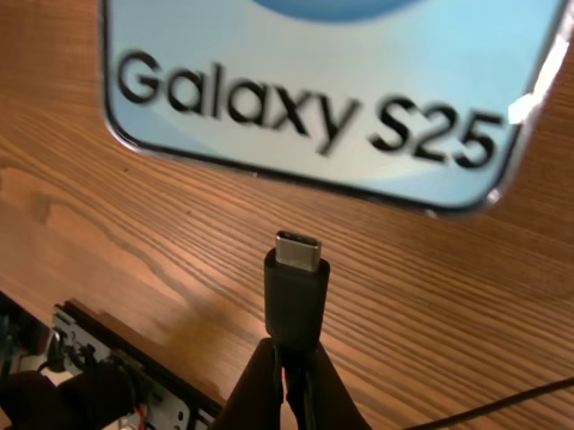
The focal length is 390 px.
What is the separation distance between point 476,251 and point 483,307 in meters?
0.041

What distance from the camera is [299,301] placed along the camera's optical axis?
84 mm

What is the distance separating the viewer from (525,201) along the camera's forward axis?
26.1 centimetres

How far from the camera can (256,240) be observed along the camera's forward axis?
0.366 m

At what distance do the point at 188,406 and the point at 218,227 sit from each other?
181 millimetres

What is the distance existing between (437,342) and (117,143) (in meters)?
0.387

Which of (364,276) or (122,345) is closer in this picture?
(364,276)

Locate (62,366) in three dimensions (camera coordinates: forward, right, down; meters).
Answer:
(0.463, -0.268, 0.181)

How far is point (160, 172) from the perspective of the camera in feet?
1.367

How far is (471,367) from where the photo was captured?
28.6cm

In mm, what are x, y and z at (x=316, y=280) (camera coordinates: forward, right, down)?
(82, 6, 14)

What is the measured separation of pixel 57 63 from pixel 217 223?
310 millimetres

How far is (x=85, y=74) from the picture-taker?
0.462 meters

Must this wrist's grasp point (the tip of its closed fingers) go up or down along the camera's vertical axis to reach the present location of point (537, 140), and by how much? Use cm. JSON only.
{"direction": "up", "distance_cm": 8.4}

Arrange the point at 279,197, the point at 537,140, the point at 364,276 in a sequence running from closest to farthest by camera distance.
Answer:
the point at 537,140, the point at 364,276, the point at 279,197

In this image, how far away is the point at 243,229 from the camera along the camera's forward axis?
37.2cm

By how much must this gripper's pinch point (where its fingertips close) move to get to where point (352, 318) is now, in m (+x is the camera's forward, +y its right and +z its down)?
(0.233, 0.054, 0.053)

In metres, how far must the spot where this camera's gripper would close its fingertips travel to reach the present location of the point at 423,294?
0.230

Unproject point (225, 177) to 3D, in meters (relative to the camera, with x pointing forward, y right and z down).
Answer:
(0.377, -0.060, -0.036)

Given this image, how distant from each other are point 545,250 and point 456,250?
0.185 feet

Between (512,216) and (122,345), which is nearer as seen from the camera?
(512,216)

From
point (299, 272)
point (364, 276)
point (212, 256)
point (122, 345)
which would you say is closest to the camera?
point (299, 272)

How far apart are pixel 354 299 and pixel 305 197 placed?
0.096 m

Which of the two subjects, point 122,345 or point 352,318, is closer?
point 352,318

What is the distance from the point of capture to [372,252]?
31.4 centimetres

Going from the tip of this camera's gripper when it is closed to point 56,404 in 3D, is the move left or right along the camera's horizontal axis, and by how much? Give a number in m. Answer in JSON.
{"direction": "left", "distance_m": 0.211}

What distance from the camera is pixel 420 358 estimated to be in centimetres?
30.3
